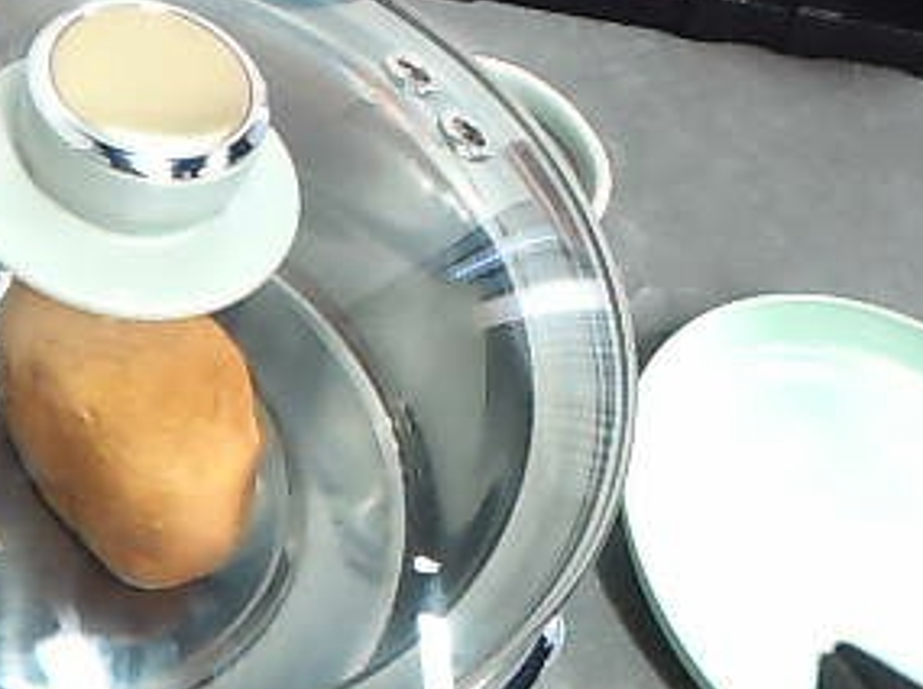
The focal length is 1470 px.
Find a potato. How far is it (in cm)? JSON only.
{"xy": [134, 418], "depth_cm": 34.0}
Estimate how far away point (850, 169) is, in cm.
64.6
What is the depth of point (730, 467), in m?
0.53
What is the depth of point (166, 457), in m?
0.34
